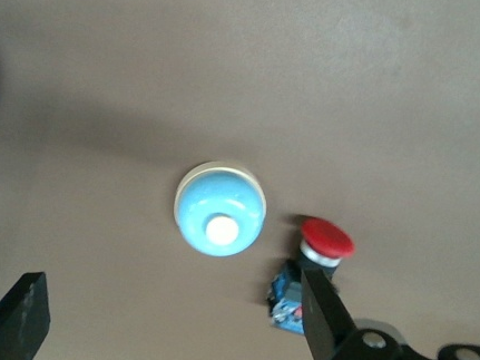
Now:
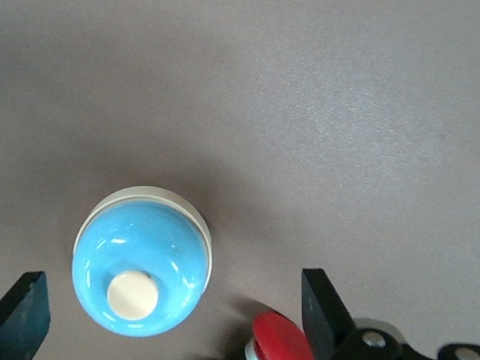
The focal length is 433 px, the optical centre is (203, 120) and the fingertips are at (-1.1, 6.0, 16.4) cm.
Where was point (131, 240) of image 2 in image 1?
[210, 199]
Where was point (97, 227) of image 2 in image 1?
[187, 197]
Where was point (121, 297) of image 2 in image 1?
[215, 233]
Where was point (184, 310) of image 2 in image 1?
[255, 231]
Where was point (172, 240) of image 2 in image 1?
[234, 192]
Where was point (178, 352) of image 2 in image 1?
[259, 259]
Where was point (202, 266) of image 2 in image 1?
[258, 202]
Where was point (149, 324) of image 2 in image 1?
[237, 245]
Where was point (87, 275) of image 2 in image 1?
[191, 227]
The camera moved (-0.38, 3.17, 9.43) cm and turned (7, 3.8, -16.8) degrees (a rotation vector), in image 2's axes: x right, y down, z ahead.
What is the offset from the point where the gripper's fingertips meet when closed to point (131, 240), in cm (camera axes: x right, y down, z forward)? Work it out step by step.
Match in image 1: (210, 199)
Lens distortion: small
Corrected for the turn = (210, 199) rotated by (-7, -3.8, 16.8) degrees = (150, 249)
Disparity in x = 150 - 131 = 19 px
Pixels from centre = 150 - 203 = -53 px
Depth = (focal length * move right - pixels from centre * move ahead) / disparity = (433 * (-0.38) - (-53) * 9.43) / 19 = (-164.54 - (-499.79)) / 19 = 335.25 / 19 = 17.6 cm
Right of the camera = (x - centre x) * depth / focal length = (131 - 203) * 17.6 / 433 = -2.9 cm
Down from the camera = (y - centre y) * depth / focal length = (240 - 120) * 17.6 / 433 = 4.9 cm
From the fingertips = (right, down, depth) - fingertips = (-2.9, 4.9, 17.6) - (-1.1, 6.0, 16.4) = (-1.8, -1.1, 1.2) cm
Would the fingertips close on that exact spot? maybe
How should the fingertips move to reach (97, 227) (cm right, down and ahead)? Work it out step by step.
Match in image 1: (187, 197)
Lens distortion: small
Corrected for the turn = (187, 197) rotated by (-7, -3.8, 16.8) degrees = (127, 240)
Disparity in x = 127 - 97 = 30 px
Pixels from centre = 127 - 203 = -76 px
Depth = (focal length * move right - pixels from centre * move ahead) / disparity = (433 * (-0.38) - (-76) * 9.43) / 30 = (-164.54 - (-716.68)) / 30 = 552.14 / 30 = 18.4 cm
Right of the camera = (x - centre x) * depth / focal length = (97 - 203) * 18.4 / 433 = -4.5 cm
Down from the camera = (y - centre y) * depth / focal length = (227 - 120) * 18.4 / 433 = 4.5 cm
From the fingertips = (right, down, depth) - fingertips = (-4.5, 4.5, 18.4) - (-1.1, 6.0, 16.4) = (-3.4, -1.5, 2.0) cm
Would the fingertips close on that exact spot? no
